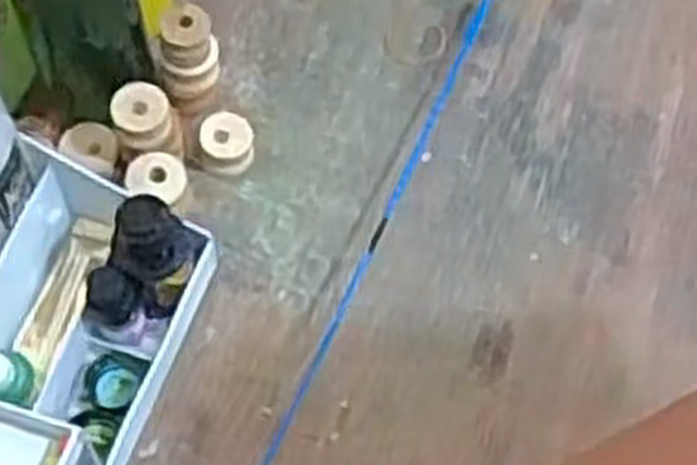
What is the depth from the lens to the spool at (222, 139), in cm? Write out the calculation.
Edge pixels: (226, 110), (226, 175)
Physical span across the view ≈ 3.7 cm
Span in the image = 175 - 110 = 65 px
Focal length ≈ 1200 px
Depth = focal length · physical span / span in the image = 1200 · 3.7 / 65 = 68.3 cm
